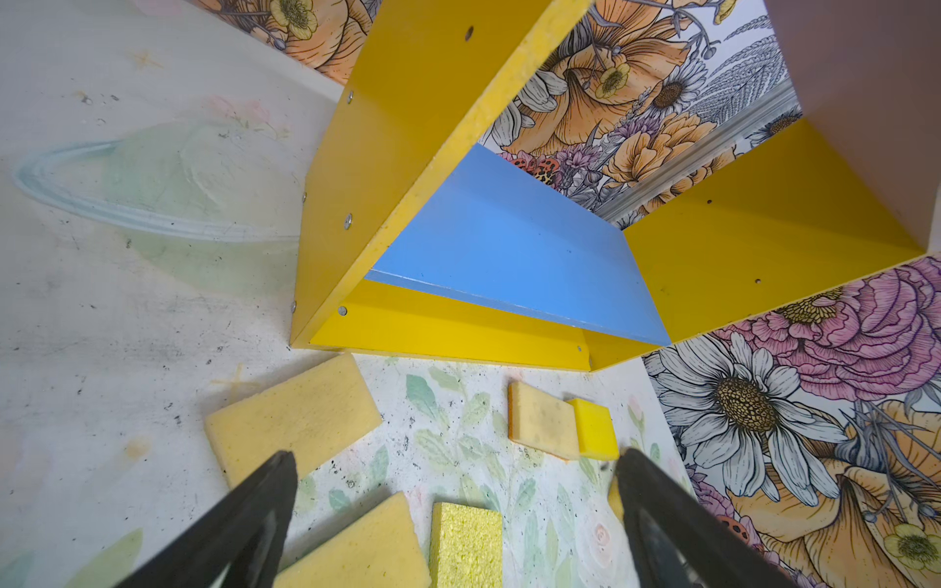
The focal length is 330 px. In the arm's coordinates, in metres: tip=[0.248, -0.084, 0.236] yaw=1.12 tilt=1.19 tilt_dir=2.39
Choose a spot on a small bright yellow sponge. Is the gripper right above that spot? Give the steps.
Small bright yellow sponge: pixel (465, 527)
Going straight down, the gripper lands at: (270, 513)
Gap right in the picture ≈ 0.171 m
Gap up in the picture ≈ -0.007 m
Picture right, in the arm's axes = (cos(yaw), sin(yaw)) = (cos(1.12), sin(1.12)) = (0.436, 0.900)
Picture up, in the arm's axes = (-sin(yaw), cos(yaw)) = (-0.900, 0.436)
Move = gap right × picture right + gap up × picture up = 0.171 × (0.436, 0.900) + (-0.007) × (-0.900, 0.436) = (0.081, 0.151) m
Target = tip + move = (0.248, -0.084) + (0.081, 0.151) = (0.329, 0.067) m
Distance to move = √(0.081² + 0.151²) = 0.171 m
Lined up (within 0.02 m)? 0.171 ≥ 0.02, so no
